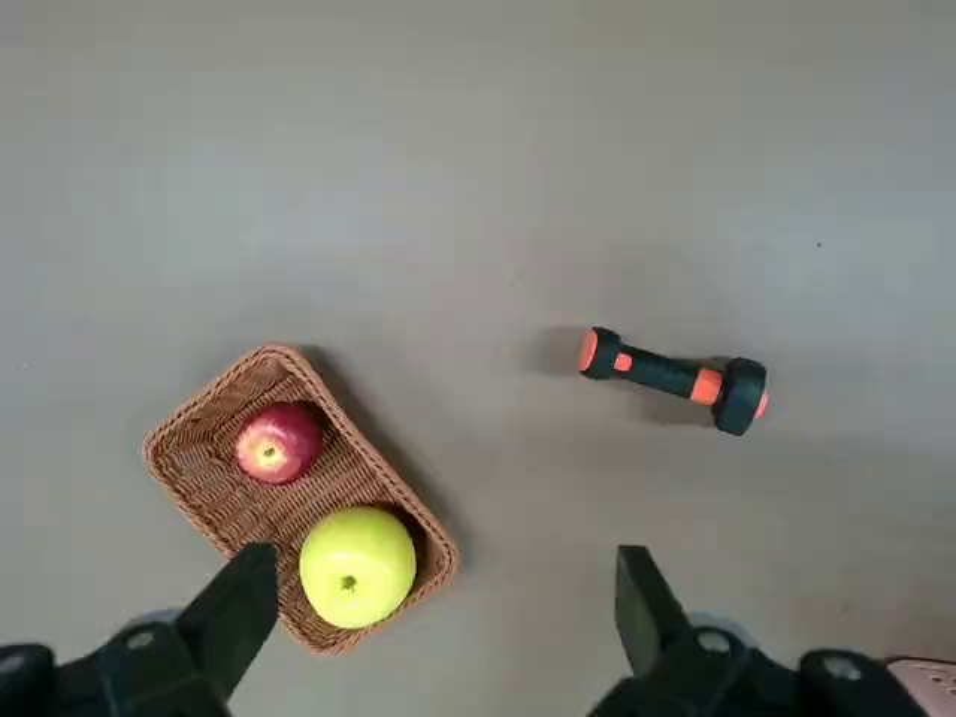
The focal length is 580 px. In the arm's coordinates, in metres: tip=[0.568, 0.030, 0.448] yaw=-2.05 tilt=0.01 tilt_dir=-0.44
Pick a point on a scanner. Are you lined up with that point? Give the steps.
Scanner: at (675, 378)
Going straight down, the gripper lands at: (480, 367)
Error right in the picture: about 0.180 m
Error up in the picture: about -0.004 m
Picture right, in the arm's axes = (cos(yaw), sin(yaw)) = (cos(-2.05), sin(-2.05)) = (-0.461, -0.887)
Picture up, in the arm's axes = (-sin(yaw), cos(yaw)) = (0.887, -0.461)
Move = error right * picture right + error up * picture up = 0.180 * (-0.461, -0.887) + (-0.004) * (0.887, -0.461) = (-0.087, -0.158) m
New position = tip + move = (0.568, 0.030) + (-0.087, -0.158) = (0.481, -0.128) m
Length of the move = sqrt((-0.087)^2 + (-0.158)^2) = 0.180 m
Lined up (within 0.02 m)? 0.180 >= 0.02, so no
